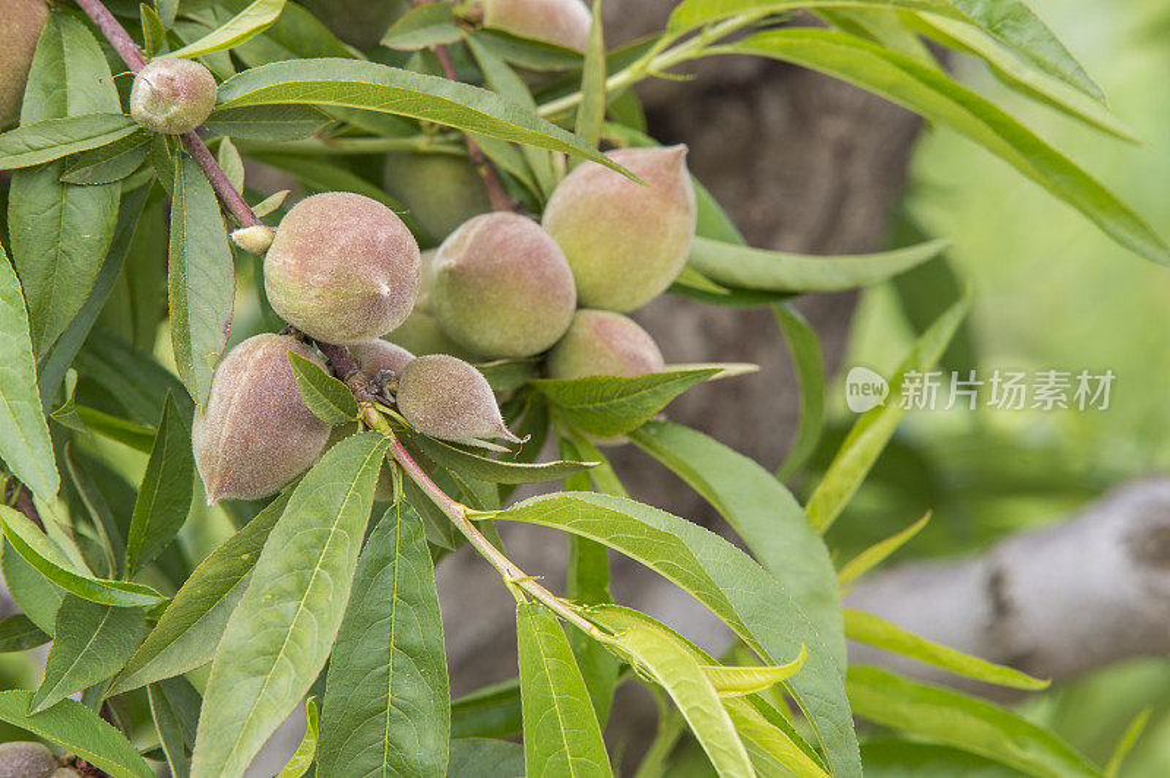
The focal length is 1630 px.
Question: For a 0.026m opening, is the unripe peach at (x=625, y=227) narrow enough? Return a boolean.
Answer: False

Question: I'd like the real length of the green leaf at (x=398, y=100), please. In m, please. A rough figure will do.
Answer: Approx. 0.09m

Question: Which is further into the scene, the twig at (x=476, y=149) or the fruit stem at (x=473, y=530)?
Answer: The twig

